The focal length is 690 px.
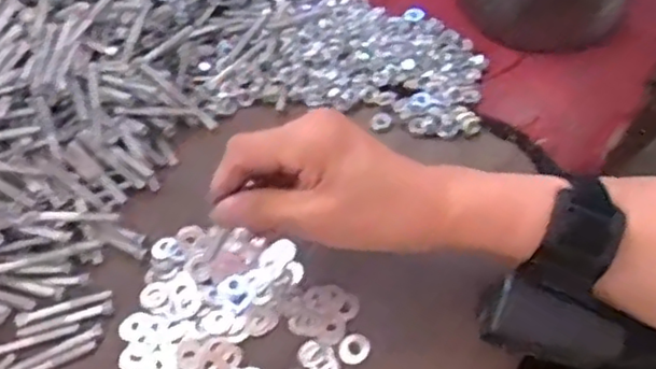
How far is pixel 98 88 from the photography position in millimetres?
472

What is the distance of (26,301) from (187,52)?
0.665 feet

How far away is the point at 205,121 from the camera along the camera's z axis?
507 millimetres

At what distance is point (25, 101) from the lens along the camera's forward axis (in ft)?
1.512

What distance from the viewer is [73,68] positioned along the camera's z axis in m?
0.474

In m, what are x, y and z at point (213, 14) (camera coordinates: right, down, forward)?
(-0.090, -0.134, 0.534)

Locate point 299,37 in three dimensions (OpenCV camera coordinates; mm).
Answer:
(-22, -115, 526)

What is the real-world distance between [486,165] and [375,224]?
0.149m

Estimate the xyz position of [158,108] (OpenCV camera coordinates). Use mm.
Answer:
(-123, -56, 496)

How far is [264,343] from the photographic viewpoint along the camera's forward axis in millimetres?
416

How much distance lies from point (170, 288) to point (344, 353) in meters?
0.115

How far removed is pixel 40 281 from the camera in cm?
43.8

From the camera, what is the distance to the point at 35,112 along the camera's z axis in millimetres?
460

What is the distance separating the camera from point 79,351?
0.413 m

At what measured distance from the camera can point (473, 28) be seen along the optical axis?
1.805 feet

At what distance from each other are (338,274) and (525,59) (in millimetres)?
234
